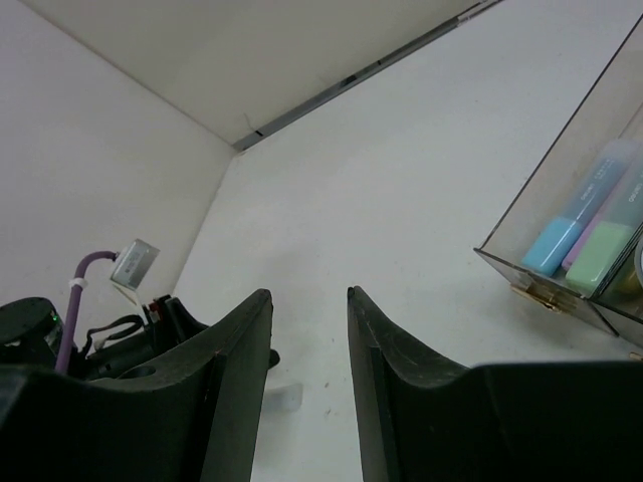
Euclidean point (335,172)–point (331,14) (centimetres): 26.3
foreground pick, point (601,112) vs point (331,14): point (601,112)
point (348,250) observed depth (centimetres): 47.6
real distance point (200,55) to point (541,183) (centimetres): 70.3
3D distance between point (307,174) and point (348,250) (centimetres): 22.0
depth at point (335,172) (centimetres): 59.2
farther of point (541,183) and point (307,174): point (307,174)
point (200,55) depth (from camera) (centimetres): 76.4
